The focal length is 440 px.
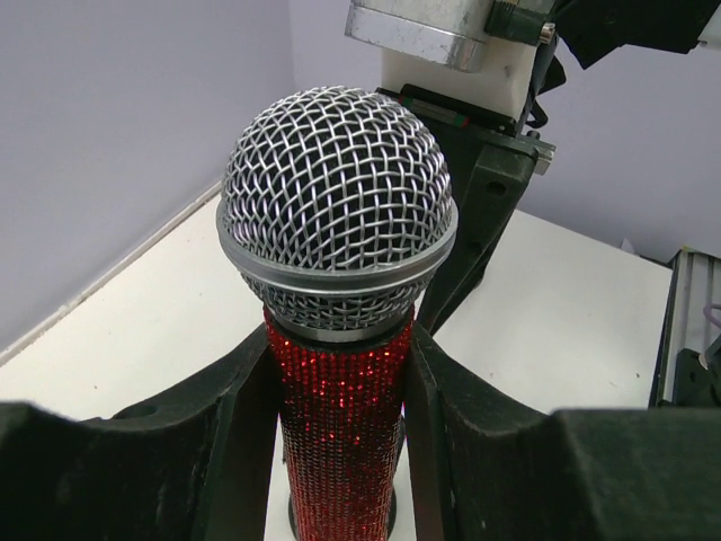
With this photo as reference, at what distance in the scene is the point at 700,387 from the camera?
21.09 inches

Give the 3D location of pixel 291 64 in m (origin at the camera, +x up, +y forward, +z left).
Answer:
(0.398, 0.828, 0.137)

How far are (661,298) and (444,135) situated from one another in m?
0.622

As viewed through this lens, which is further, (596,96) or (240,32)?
(240,32)

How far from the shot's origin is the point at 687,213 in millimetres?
668

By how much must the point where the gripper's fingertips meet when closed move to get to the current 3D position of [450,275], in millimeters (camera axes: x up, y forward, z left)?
(19, 56, -47)

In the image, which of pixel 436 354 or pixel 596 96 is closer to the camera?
pixel 436 354

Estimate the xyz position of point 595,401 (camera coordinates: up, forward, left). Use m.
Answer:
(-0.154, 0.534, -0.283)

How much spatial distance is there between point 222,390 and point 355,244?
40mm

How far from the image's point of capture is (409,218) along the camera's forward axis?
0.082m

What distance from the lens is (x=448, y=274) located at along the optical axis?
0.205 meters

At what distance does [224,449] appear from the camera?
0.268 feet

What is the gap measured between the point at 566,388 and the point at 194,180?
63.8cm

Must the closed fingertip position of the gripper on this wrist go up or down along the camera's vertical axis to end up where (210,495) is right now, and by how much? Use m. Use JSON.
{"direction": "down", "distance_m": 0.019}

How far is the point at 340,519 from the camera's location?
0.506 feet

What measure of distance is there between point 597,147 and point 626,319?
0.263m

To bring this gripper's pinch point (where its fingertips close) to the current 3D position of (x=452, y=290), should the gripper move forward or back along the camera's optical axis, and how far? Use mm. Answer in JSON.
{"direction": "forward", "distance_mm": 60}

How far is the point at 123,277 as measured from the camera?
2.051ft

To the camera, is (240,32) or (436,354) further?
(240,32)

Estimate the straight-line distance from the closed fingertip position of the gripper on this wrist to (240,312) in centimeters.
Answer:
47.5

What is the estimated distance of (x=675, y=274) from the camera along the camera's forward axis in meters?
0.678

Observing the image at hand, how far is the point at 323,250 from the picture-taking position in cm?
7.8

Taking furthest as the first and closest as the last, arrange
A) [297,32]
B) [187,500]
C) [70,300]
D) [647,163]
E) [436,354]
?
[297,32] > [647,163] > [70,300] > [436,354] > [187,500]

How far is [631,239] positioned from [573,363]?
0.306m

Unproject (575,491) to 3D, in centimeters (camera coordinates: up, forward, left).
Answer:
(-1.7, 3.5, -1.7)

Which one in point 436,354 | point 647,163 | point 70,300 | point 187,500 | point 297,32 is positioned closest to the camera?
point 187,500

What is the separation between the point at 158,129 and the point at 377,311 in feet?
2.129
